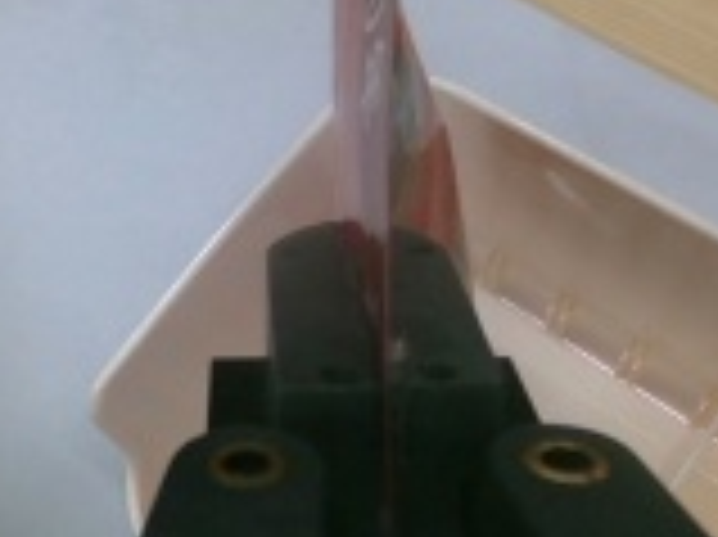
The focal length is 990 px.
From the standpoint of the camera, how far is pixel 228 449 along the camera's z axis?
0.073m

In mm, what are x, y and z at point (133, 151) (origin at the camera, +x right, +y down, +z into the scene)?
(-88, -45, 372)

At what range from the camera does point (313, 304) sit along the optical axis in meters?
0.096

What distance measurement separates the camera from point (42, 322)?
0.346 meters

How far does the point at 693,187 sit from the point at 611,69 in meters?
0.053

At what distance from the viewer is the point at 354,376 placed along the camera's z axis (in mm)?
83

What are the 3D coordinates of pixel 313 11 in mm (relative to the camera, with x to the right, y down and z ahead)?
(-19, -103, 389)

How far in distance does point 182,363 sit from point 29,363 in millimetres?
108

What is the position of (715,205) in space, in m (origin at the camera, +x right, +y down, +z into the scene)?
(0.119, -0.022, 0.343)

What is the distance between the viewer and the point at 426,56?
0.380 meters

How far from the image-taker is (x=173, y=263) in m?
0.350

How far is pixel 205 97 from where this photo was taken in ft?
1.241

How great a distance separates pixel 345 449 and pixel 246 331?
19.8 cm

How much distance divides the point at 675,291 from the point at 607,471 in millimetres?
201

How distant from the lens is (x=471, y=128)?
0.264 meters

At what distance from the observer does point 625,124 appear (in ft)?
1.173

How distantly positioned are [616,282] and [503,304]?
0.053 meters

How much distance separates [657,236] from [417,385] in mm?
184
